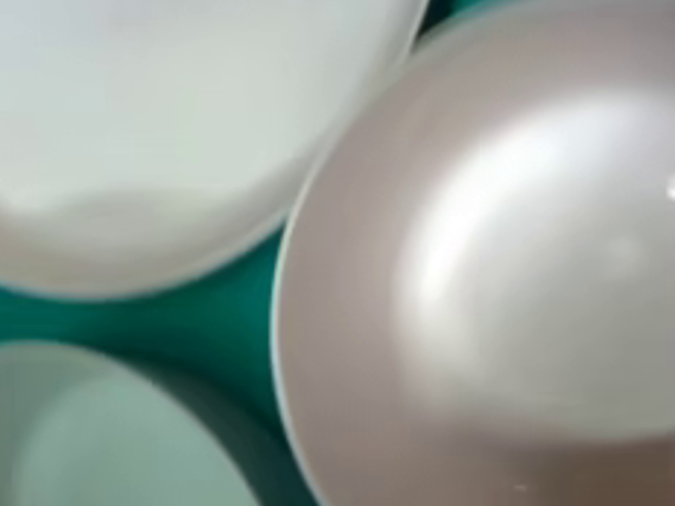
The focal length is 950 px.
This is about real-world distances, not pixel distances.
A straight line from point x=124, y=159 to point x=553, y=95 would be 10.8 centimeters long.
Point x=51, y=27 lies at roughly 25.0 centimeters from the camera.
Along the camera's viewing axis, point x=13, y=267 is 23.9 centimeters out.
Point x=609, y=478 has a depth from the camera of 20.2 centimeters.
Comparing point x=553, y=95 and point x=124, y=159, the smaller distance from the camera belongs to point x=553, y=95.
